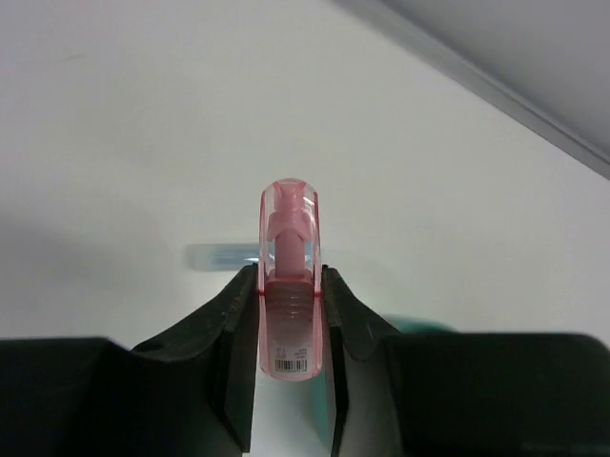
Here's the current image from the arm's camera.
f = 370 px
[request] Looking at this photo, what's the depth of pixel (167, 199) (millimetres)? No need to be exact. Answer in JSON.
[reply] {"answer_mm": 335}
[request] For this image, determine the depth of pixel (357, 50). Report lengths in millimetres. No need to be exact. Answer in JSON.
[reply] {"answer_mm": 447}
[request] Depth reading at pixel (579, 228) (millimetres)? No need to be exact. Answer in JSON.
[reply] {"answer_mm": 574}
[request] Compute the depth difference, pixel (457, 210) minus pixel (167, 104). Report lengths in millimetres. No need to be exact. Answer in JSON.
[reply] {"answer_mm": 128}
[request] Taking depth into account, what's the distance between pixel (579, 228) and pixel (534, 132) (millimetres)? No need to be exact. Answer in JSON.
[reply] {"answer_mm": 166}
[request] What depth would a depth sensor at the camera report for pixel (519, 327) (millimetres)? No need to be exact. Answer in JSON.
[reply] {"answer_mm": 491}
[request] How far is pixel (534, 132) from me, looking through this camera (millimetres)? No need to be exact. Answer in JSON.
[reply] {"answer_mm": 563}
